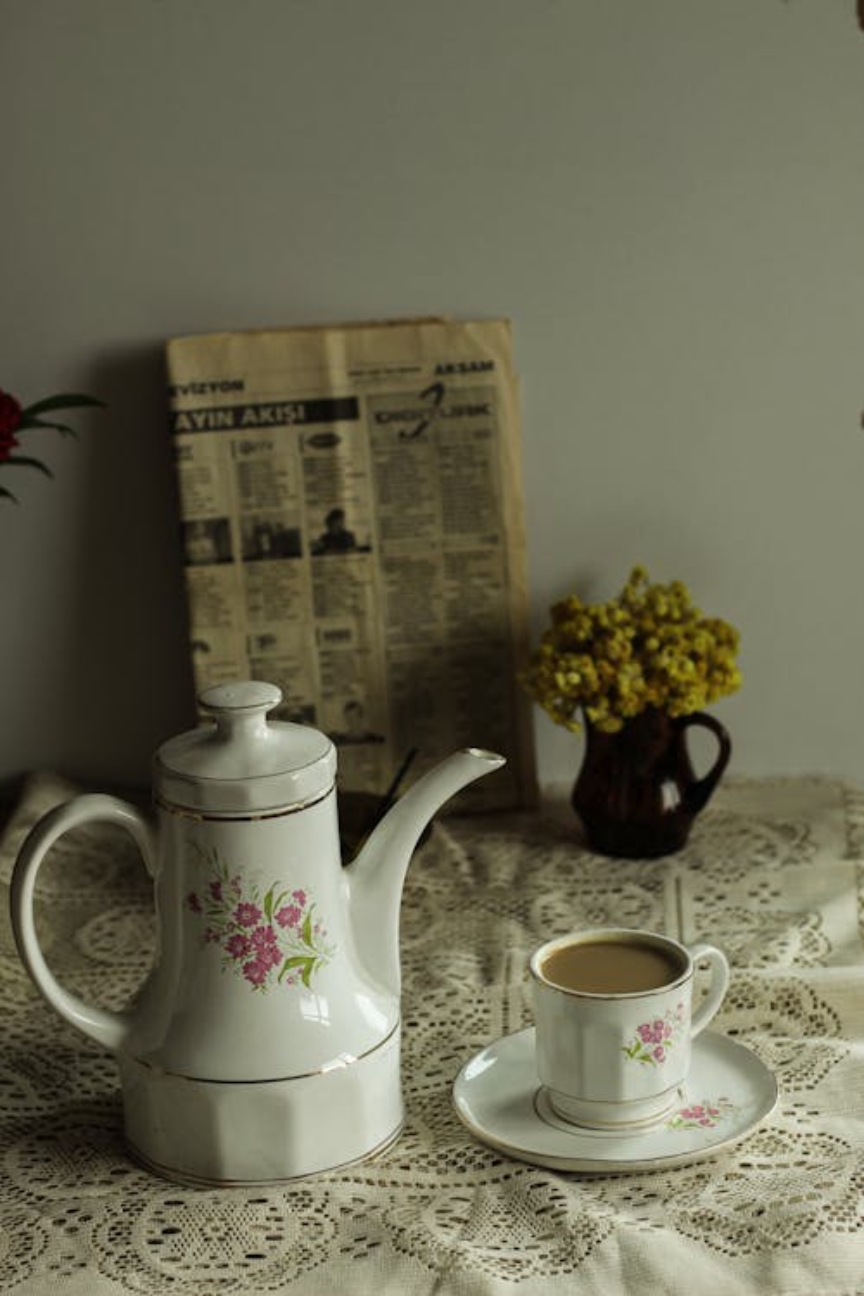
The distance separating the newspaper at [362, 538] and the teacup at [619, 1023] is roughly 53.5 cm.
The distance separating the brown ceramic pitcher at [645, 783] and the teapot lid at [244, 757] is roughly 45.6 cm.
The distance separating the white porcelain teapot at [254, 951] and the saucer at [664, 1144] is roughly 21.3 cm.
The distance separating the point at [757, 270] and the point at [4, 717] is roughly 56.9 cm.
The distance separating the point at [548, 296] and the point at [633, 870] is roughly 36.4 cm.
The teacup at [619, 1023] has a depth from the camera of 122.9 cm.
